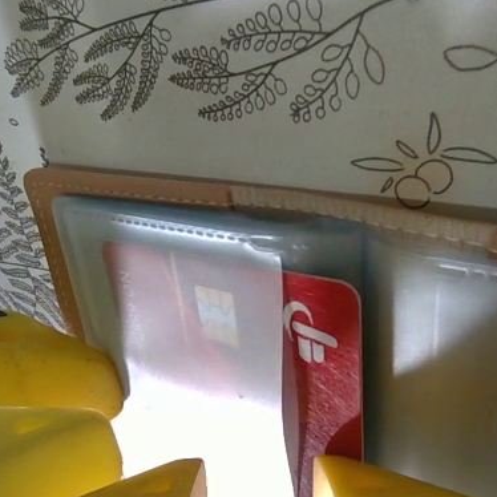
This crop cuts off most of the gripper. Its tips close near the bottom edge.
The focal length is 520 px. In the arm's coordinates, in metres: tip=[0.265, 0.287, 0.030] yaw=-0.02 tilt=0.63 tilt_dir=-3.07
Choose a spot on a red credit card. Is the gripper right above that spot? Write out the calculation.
Red credit card: pixel (324, 364)
Spot straight below the gripper: (285, 453)
Offset right in the image ~ 0.008 m
Offset up in the image ~ 0.024 m
Image right, in the arm's axes = (cos(yaw), sin(yaw)) = (cos(-0.02), sin(-0.02)) = (1.000, -0.020)
Image up, in the arm's axes = (-sin(yaw), cos(yaw)) = (0.020, 1.000)
Move = offset right * image right + offset up * image up = 0.008 * (1.000, -0.020) + 0.024 * (0.020, 1.000) = (0.008, 0.024) m
Goal = tip + move = (0.265, 0.287) + (0.008, 0.024) = (0.273, 0.311) m
Distance to move = sqrt(0.008**2 + 0.024**2) = 0.025 m
Lined up (within 0.02 m)? 0.025 >= 0.02, so no
